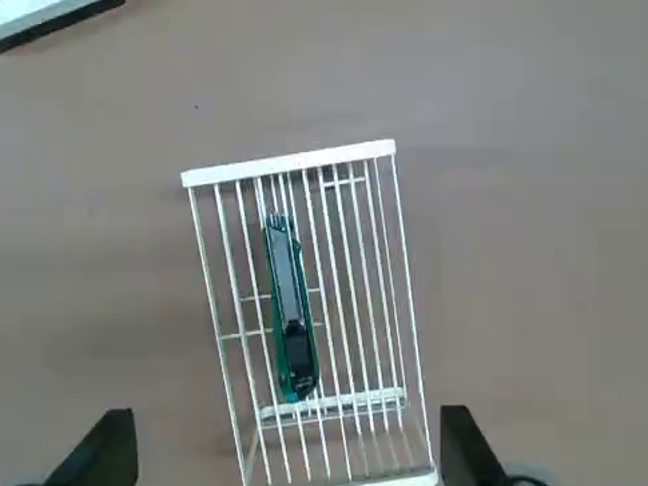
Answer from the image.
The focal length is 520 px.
**Measure the straight-line distance from the surface at (549, 350) to the rack @ (226, 306).**
396 millimeters

**How far apart, point to point, are the surface at (267, 475) and the surface at (258, 363)?**
133 millimeters

**please estimate depth for the rack @ (226, 306)**
616 millimeters

**What's the 3D distance the surface at (130, 451) to the surface at (246, 314)?**
481 millimeters

